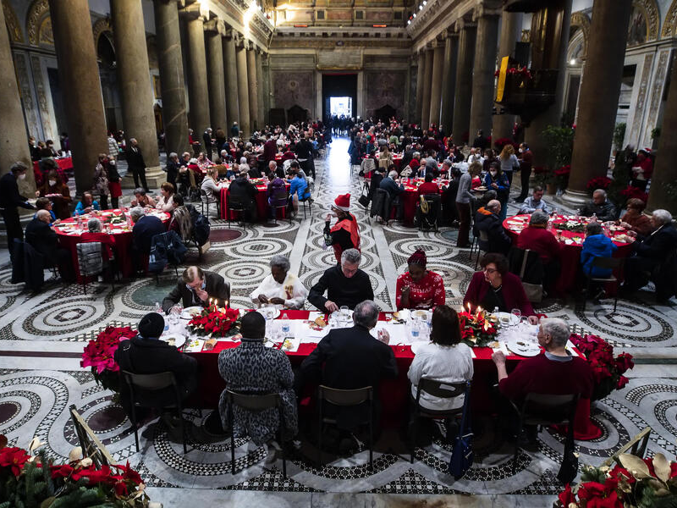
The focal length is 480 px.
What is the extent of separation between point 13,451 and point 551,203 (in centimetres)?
1152

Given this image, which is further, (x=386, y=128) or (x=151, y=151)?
(x=386, y=128)

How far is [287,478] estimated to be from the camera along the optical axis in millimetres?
3276

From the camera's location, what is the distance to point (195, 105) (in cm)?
1660

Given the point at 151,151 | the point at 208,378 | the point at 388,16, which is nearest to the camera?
the point at 208,378

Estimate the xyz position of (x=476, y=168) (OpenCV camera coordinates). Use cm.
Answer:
(244, -150, 844)

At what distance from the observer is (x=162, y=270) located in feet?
21.8

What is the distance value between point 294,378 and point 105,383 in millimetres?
1484

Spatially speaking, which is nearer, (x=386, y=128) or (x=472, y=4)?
(x=472, y=4)

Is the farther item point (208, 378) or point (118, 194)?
point (118, 194)

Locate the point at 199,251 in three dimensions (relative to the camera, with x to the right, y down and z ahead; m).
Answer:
(-2.24, -0.05, 7.65)

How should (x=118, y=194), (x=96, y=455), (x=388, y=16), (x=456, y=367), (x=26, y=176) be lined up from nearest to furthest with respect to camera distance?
(x=96, y=455) < (x=456, y=367) < (x=26, y=176) < (x=118, y=194) < (x=388, y=16)

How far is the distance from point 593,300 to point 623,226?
4.06 ft

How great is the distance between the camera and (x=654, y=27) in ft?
49.6

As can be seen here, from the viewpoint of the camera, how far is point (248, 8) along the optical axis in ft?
73.1

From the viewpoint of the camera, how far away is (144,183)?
11.8 m

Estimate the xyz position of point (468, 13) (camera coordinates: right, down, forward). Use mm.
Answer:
(4580, -8496, 16870)

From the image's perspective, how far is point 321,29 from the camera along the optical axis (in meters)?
30.0

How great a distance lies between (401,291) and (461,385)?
145 cm

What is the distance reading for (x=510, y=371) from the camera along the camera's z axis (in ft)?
11.5

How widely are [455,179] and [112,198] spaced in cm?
709

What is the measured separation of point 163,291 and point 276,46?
28.2 metres

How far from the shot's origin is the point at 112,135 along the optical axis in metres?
20.1
